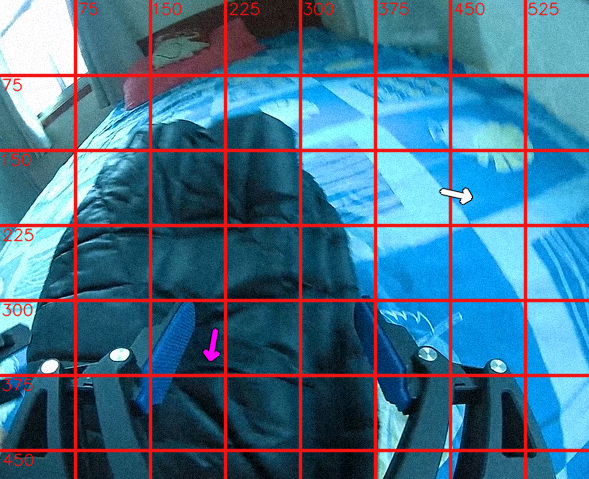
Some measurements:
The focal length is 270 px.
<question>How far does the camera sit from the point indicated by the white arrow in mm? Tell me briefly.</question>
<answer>Its depth is about 201 millimetres.</answer>
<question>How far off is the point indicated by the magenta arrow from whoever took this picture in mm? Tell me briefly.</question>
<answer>111 millimetres.</answer>
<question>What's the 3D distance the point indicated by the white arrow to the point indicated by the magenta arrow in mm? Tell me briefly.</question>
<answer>235 millimetres or so.</answer>
